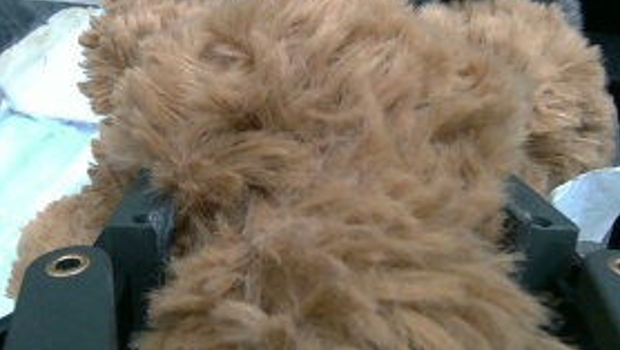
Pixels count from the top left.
> Which of the spot at [199, 88] or the spot at [1, 94] is the shorter distance from the camera? Reply in plain English.
Of the spot at [1, 94] and the spot at [199, 88], the one nearer the lens is the spot at [199, 88].
> Tell me if the spot at [114, 250] is beyond 3.6 cm from the camera. (Y/N)
Y
> With the spot at [32, 342] as zero, what's the depth of the spot at [364, 190]? In cm, please. A rough figure will do. Reply in plain English.
The spot at [364, 190] is more remote from the camera than the spot at [32, 342] by 2 cm.
> Let me know whether the spot at [192, 284] is farther from the camera than 20 cm. (Y/N)
N
> What's the camera depth reading for the spot at [328, 134]? In cm, please. A rough figure will do. Reply in plain English.
The spot at [328, 134] has a depth from the camera of 8 cm.
